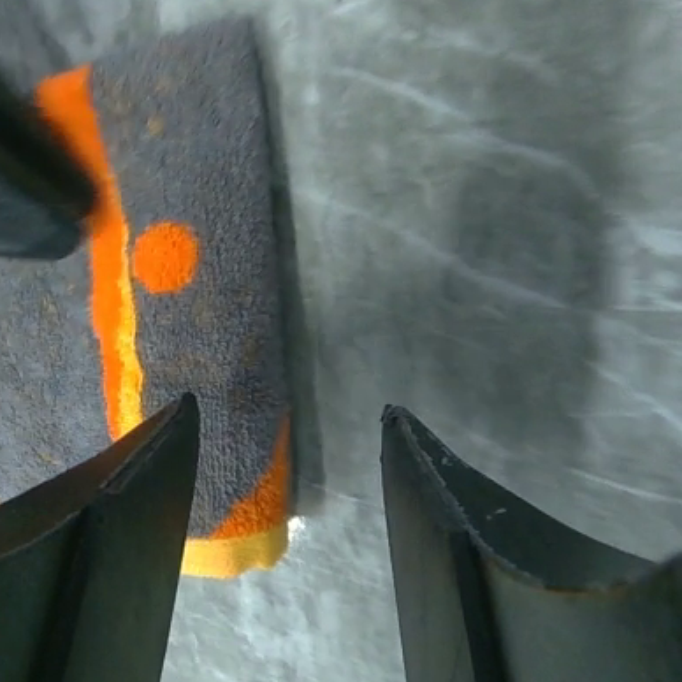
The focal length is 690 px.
gripper to the grey-and-orange towel at (34, 359): go left or go right?

left

How far should I advance the hand so its fingertips are level with the grey-and-orange towel at (34, 359) (meters)?

approximately 0.039 m

